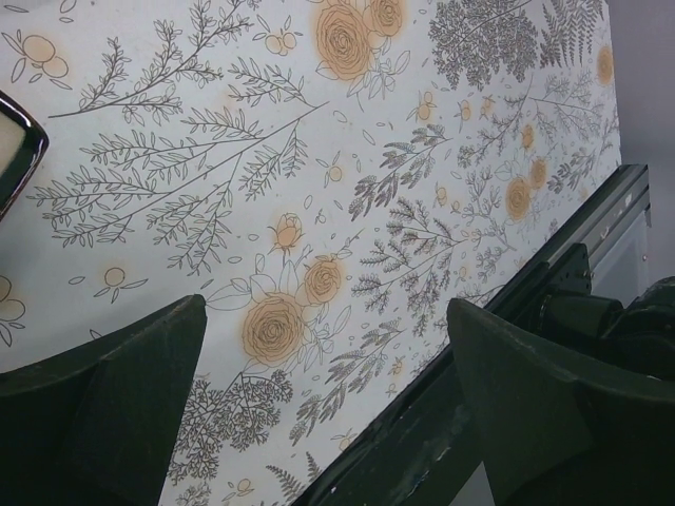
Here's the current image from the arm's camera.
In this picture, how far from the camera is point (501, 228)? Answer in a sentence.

The depth of point (501, 228) is 36.0 cm.

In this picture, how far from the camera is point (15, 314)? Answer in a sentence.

The depth of point (15, 314) is 16.2 cm.

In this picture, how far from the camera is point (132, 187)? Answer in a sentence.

The depth of point (132, 187) is 18.2 cm.

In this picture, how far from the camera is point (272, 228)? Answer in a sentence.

The depth of point (272, 228) is 22.6 cm.

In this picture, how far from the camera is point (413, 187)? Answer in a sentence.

The depth of point (413, 187) is 28.9 cm.

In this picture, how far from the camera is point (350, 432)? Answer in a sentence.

The depth of point (350, 432) is 28.0 cm.

